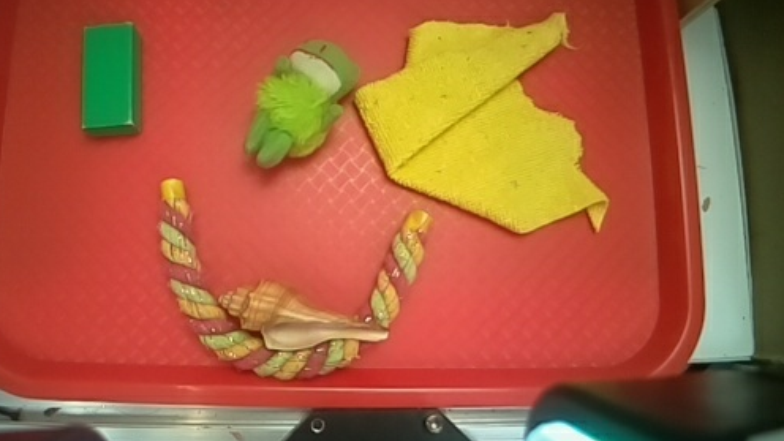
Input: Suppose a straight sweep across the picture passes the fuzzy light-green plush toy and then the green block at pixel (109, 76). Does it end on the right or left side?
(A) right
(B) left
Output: (B) left
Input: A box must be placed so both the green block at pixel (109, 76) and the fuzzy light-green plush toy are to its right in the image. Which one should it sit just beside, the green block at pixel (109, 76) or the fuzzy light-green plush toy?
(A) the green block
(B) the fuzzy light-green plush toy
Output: (A) the green block
